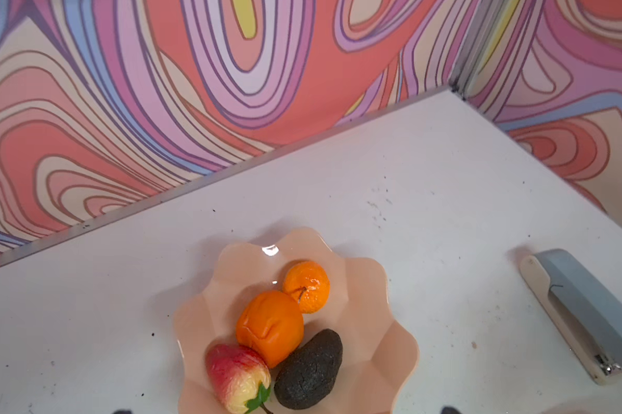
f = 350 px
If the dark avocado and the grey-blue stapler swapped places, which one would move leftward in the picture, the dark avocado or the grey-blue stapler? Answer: the grey-blue stapler
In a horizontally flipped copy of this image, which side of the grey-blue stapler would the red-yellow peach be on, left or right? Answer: right
